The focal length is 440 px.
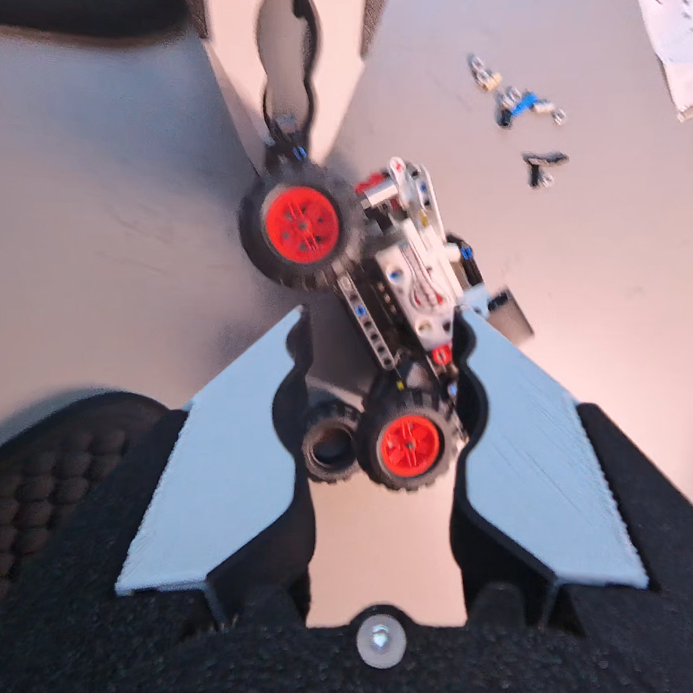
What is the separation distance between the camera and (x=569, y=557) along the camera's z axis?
0.061 metres

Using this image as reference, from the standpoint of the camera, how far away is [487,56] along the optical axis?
29.9cm

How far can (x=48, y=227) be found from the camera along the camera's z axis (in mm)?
268

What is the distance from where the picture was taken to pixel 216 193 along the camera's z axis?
281 mm

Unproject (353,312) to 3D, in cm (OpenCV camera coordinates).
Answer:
(0.5, -1.8, 23.6)

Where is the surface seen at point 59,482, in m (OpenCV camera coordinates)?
(-0.159, 0.077, 0.265)

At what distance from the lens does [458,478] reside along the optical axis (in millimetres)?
76

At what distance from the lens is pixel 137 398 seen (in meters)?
0.280

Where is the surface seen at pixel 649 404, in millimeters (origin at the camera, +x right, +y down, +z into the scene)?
(262, 50, 358)

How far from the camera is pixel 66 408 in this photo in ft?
0.894

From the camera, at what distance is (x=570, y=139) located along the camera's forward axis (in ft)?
1.039

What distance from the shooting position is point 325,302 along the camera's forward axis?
30.1cm
